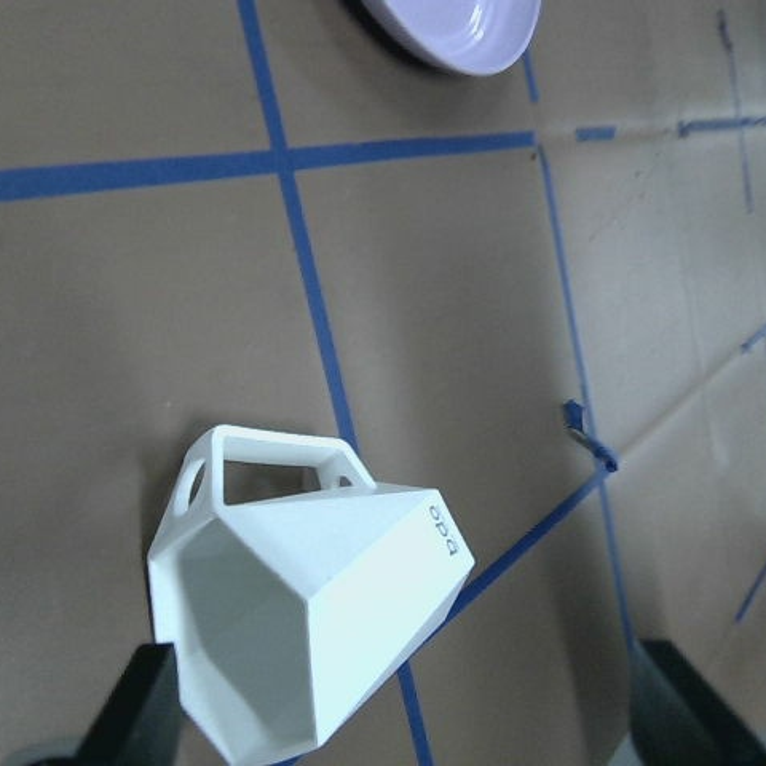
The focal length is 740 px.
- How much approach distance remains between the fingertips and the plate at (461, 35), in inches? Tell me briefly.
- About 11 in.
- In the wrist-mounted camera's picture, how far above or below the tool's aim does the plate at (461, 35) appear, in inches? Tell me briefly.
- A correction of 9 in up.
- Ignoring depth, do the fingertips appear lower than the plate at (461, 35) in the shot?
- Yes.
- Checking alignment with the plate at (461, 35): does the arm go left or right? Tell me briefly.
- Right.
